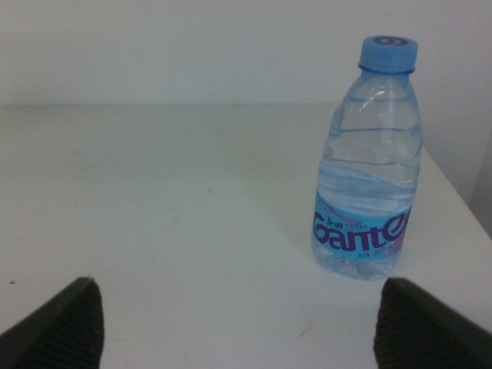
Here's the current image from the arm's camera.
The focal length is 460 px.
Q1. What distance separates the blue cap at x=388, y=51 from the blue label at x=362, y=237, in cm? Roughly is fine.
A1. 12 centimetres

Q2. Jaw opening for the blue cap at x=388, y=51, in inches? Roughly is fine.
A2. 1 inch

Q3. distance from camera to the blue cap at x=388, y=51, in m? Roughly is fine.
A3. 0.26 metres

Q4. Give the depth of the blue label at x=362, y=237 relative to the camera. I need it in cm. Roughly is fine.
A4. 31 centimetres

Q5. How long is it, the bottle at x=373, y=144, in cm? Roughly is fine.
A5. 17 centimetres

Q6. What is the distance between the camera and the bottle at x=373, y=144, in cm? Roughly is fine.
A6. 29 centimetres

